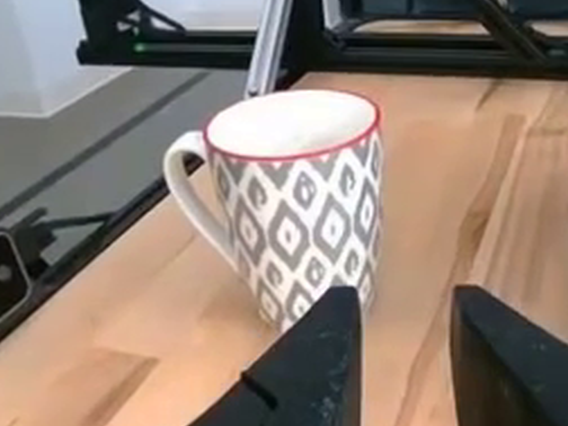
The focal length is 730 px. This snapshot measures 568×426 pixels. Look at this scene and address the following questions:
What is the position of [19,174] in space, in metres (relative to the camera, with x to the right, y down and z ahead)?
(-0.891, -0.133, 2.565)

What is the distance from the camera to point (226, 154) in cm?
32.5

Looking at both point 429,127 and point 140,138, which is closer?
point 429,127

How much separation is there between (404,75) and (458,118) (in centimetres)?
11.9

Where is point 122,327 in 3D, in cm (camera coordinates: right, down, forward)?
(-8.5, 6.1, 40.3)

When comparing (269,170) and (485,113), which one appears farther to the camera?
(485,113)

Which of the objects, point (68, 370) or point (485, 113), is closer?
point (68, 370)

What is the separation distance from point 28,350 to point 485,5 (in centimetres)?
47.8

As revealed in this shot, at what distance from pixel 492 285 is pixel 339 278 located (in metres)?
0.094

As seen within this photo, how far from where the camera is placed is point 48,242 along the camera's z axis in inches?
17.63

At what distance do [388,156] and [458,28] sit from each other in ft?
0.902

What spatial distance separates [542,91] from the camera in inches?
24.45

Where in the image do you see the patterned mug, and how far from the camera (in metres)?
[294,201], 0.325 metres

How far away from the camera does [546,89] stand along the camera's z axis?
0.625 metres

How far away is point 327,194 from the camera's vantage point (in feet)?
1.069

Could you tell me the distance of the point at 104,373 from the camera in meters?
0.371

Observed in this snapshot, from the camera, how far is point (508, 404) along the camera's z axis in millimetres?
79

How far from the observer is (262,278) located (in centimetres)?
35.8
